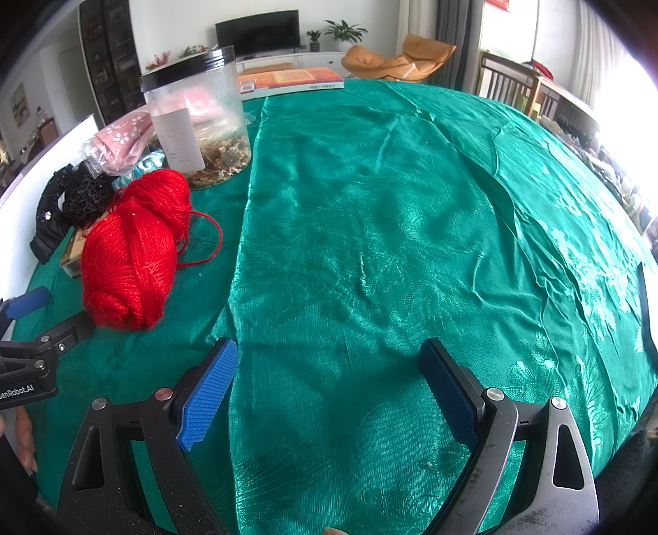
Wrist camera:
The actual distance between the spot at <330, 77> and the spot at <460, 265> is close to 45.1 centimeters.
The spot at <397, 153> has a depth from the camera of 22.7 centimeters.
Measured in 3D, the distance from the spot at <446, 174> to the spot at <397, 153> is 5.4 centimeters.
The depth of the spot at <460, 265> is 14.6 centimeters.
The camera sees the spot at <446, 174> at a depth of 20.5 centimeters.
